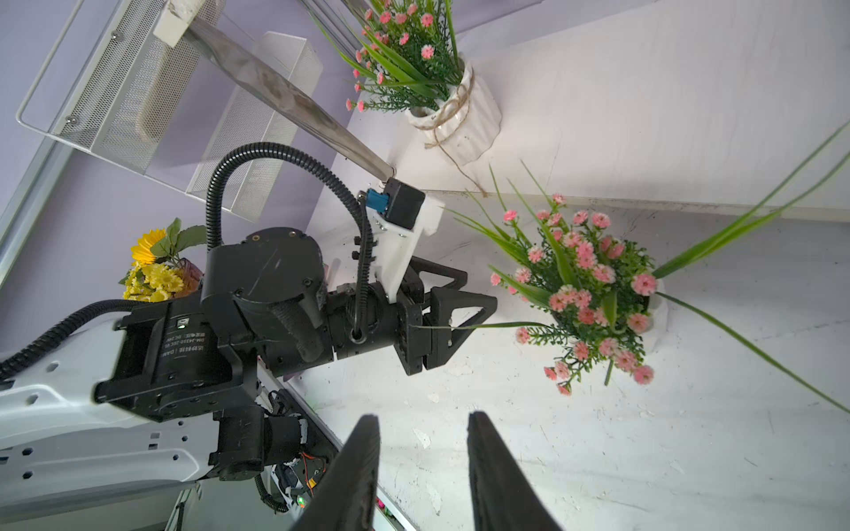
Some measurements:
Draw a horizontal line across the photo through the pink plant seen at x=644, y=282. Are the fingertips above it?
no
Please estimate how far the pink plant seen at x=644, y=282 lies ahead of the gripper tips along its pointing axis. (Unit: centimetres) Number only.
7.2
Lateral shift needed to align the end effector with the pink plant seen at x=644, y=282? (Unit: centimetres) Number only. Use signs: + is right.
11.5
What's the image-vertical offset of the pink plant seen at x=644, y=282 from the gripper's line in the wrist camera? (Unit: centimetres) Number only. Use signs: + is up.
0.9
